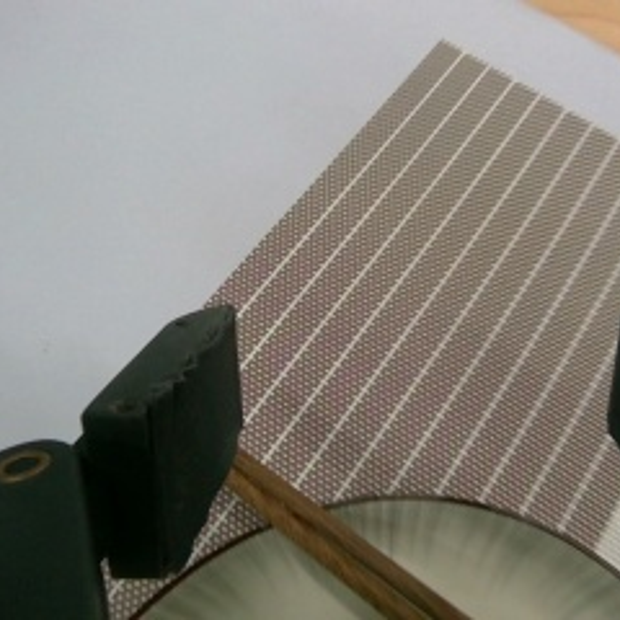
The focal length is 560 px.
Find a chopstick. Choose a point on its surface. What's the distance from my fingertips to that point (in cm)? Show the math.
Where the fingertips would meet: pixel (419, 340), depth ~ 11.2 cm
Chopstick: pixel (391, 587), depth ~ 13.5 cm
Forward = object depth - fingertip depth = 13.5 - 11.2 = 2.3 cm
Right of the fingertips ~ -0.5 cm
Down from the fingertips ~ 6.1 cm
Distance = sqrt(forward**2 + right**2 + down**2) = sqrt(2.3**2 + (-0.5)**2 + 6.1**2) = 6.5 cm
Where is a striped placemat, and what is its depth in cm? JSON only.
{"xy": [432, 290], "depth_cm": 20.3}
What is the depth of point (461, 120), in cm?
23.1
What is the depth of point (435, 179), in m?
0.221
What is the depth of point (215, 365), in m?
0.083
